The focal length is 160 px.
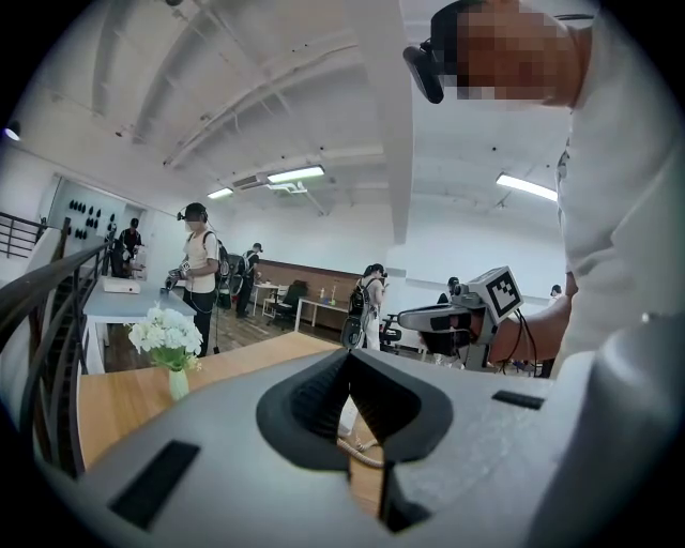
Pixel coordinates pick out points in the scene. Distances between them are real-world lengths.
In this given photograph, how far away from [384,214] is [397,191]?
7.101 ft

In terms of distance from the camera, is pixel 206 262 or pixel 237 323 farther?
pixel 237 323

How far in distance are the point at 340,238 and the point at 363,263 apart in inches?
32.81

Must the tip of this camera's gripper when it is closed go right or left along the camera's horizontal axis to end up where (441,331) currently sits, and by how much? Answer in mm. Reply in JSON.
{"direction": "right", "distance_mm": 129}

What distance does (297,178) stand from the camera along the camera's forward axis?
105.20 inches

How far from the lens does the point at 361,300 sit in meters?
2.175

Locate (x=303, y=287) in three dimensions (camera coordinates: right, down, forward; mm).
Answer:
(-1022, 386, 3860)

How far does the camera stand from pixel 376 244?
3.518 metres

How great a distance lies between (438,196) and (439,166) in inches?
28.38

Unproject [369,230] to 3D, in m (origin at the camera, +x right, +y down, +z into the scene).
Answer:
(0.553, -0.932, 3.593)

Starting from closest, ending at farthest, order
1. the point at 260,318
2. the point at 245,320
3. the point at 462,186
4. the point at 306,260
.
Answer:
the point at 462,186, the point at 245,320, the point at 260,318, the point at 306,260

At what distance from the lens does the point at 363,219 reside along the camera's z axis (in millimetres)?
3671

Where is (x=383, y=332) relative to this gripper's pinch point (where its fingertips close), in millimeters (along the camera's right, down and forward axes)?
(617, 942, 2407)

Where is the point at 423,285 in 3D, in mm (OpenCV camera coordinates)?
(1596, 281, 3129)

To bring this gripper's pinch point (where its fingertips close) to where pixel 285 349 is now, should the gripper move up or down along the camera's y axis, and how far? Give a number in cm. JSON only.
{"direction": "down", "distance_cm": 38.8}

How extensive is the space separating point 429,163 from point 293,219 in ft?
11.489

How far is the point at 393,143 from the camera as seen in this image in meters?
0.913

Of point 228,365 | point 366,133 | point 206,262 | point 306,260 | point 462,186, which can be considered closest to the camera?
point 228,365

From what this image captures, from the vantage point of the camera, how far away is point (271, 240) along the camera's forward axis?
4.410 meters

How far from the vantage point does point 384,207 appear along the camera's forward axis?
354.4 cm

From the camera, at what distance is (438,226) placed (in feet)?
10.162

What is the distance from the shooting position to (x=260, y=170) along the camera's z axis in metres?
3.203

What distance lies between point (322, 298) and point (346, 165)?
2728 millimetres

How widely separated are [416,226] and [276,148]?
3231 mm

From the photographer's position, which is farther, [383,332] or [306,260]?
[306,260]

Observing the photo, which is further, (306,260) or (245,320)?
(306,260)

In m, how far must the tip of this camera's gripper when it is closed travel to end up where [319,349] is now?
0.946
